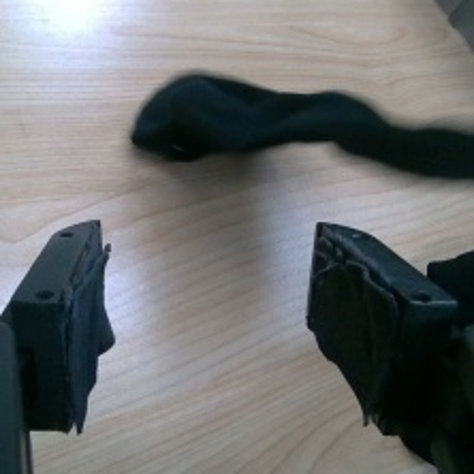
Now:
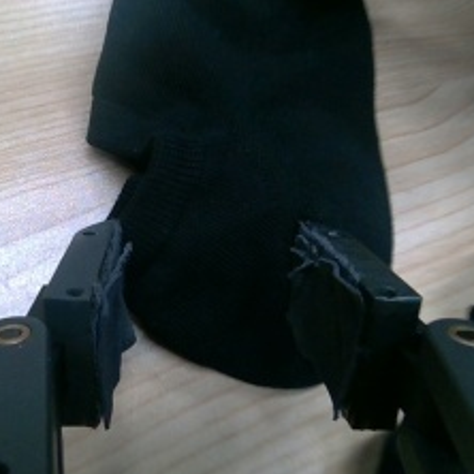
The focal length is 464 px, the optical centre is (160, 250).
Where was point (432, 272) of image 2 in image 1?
[406, 248]
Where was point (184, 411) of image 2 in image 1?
[287, 301]
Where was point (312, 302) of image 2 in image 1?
on the gripper
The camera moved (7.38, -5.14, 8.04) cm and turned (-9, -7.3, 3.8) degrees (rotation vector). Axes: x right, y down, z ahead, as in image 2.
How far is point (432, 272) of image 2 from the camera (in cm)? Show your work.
Same point in image 1: (406, 248)
Lens distortion: small
Corrected for the turn = (406, 248) rotated by (9, 7.3, -3.8) degrees = (490, 151)
Disparity in y = 151 - 272 = -121 px
Pixels from centre = 151 - 250 = -99 px
Depth = (focal length * move down - pixels from centre * move ahead) / disparity = (464 * (-5.14) - (-99) * 8.04) / (-121) = (-2384.96 - (-795.96)) / (-121) = -1589 / (-121) = 13.1 cm
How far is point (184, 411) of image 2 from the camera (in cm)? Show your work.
Same point in image 1: (287, 301)
Lens distortion: small
Corrected for the turn = (287, 301) rotated by (9, 7.3, -3.8) degrees = (354, 218)
Disparity in y = 218 - 411 = -193 px
Pixels from centre = 218 - 250 = -32 px
Depth = (focal length * move down - pixels from centre * move ahead) / disparity = (464 * (-5.14) - (-32) * 8.04) / (-193) = (-2384.96 - (-257.28)) / (-193) = -2127.68 / (-193) = 11.0 cm
